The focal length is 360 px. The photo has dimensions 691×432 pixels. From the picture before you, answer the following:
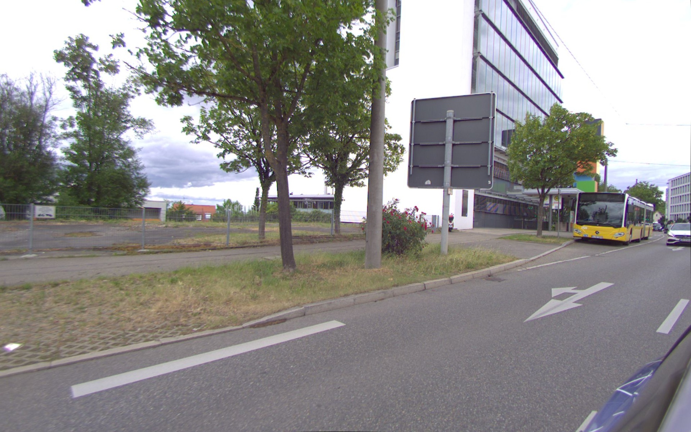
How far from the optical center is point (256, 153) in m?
12.5

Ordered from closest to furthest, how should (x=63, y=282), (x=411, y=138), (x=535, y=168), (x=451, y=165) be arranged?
1. (x=63, y=282)
2. (x=451, y=165)
3. (x=411, y=138)
4. (x=535, y=168)

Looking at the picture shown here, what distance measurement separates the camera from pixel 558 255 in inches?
535

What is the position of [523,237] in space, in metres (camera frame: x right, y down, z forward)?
(10.31, 1.40, 20.14)

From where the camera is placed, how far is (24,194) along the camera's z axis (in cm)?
2499

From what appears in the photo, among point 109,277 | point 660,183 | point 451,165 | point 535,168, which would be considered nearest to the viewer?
point 109,277

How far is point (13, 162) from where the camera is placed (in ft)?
79.5

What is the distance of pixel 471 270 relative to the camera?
28.4 ft

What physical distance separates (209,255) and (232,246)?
5.73ft

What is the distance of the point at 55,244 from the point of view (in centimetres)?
1348

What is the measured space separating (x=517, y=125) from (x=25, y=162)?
1275 inches

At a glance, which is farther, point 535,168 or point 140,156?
point 140,156

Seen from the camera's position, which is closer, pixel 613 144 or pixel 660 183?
pixel 613 144

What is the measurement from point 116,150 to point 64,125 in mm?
4069

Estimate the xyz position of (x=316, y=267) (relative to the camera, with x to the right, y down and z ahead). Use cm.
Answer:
(-55, 120, 801)

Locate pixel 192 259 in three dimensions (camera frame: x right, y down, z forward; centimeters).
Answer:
(-379, 117, 914)

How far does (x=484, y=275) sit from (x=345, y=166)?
1008 centimetres

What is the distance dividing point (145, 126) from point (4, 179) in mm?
11429

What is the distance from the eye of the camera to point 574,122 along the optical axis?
20.4 meters

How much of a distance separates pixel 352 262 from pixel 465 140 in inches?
239

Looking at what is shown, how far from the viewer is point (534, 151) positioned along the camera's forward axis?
2050cm

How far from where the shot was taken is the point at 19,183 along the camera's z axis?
26.5 metres
